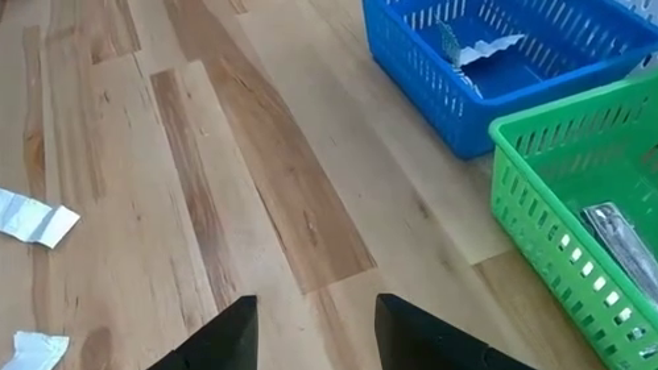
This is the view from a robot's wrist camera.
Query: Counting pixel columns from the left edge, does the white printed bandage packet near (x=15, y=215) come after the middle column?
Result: no
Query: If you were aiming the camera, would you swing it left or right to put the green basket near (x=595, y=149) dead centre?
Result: right
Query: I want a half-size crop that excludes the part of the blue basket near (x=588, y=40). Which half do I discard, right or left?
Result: right
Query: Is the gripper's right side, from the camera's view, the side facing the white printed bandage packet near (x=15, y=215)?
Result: no
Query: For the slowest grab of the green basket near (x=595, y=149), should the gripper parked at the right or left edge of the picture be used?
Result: left
